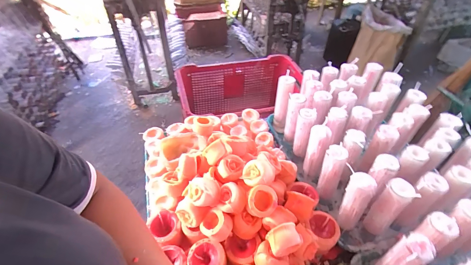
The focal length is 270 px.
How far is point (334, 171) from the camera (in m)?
0.556
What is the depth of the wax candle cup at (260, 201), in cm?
50.1
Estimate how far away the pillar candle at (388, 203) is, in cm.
51.5
